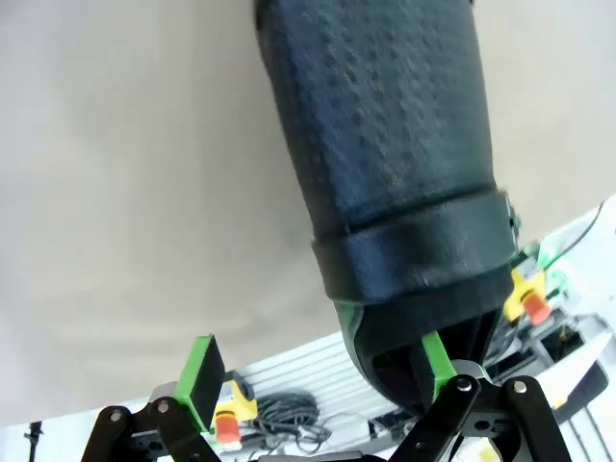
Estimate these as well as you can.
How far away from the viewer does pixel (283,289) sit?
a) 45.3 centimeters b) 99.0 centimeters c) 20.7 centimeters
c) 20.7 centimeters
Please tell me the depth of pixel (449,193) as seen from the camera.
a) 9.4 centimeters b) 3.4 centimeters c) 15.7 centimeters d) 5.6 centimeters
a) 9.4 centimeters
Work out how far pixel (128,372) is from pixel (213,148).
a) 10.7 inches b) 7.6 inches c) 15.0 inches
b) 7.6 inches
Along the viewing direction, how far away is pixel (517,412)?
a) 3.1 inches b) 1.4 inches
a) 3.1 inches
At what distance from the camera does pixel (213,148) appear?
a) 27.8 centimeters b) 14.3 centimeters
b) 14.3 centimeters
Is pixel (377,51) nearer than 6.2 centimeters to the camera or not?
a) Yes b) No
b) No
